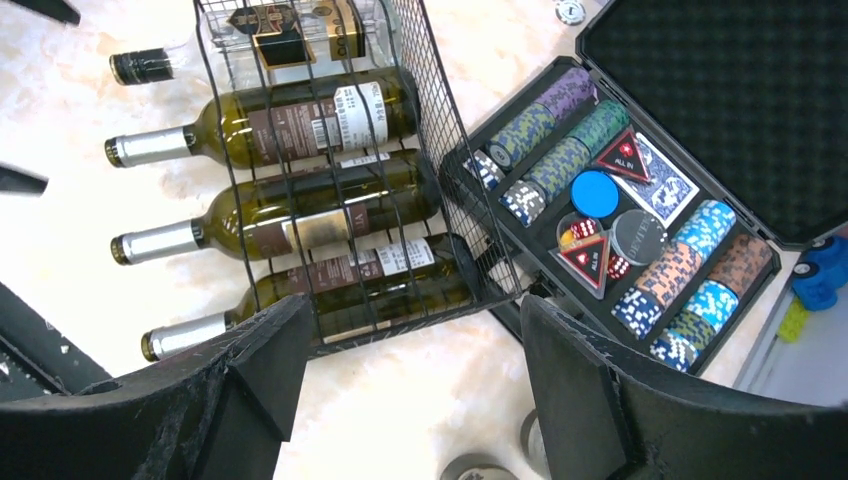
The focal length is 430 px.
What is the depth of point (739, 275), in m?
0.435
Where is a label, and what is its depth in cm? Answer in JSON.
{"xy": [351, 109], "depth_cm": 40.8}
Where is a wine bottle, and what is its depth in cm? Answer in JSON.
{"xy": [387, 89], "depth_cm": 41.9}
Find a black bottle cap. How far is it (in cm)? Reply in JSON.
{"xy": [139, 67], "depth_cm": 40.9}
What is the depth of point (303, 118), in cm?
39.9
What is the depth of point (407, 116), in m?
0.431
